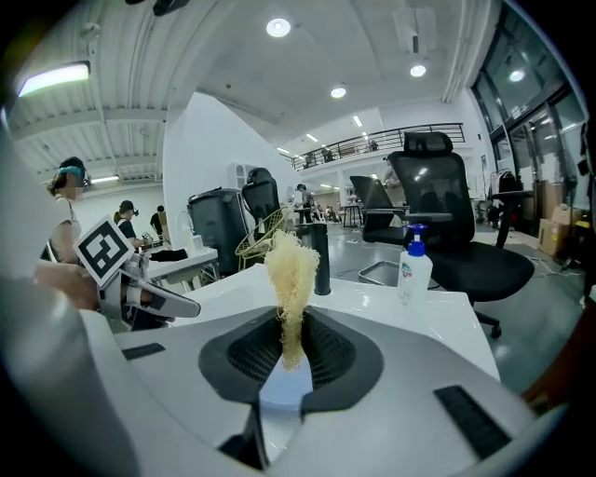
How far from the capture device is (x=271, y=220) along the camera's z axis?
1.289 m

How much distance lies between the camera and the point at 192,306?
16.6 cm

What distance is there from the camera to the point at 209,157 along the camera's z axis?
217.1 cm

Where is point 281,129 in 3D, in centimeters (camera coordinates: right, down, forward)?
(-74.2, -534.2, 600.1)

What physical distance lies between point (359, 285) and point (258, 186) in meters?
1.248

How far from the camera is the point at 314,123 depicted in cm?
521.1

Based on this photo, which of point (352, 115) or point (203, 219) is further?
point (352, 115)

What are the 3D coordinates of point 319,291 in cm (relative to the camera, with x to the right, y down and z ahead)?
(5.8, 13.5, 33.4)

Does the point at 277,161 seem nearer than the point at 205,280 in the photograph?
No

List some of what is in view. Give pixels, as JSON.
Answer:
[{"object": "sponge", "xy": [291, 275]}]

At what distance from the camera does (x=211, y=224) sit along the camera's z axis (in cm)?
131.9

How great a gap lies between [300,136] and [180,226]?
6.706 metres

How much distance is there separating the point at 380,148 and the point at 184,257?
6484 mm

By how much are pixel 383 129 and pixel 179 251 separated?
22.333 ft

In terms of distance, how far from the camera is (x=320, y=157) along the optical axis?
19.226ft

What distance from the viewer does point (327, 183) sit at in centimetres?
595.3

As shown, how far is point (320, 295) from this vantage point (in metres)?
0.331

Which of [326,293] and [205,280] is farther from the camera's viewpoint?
[205,280]
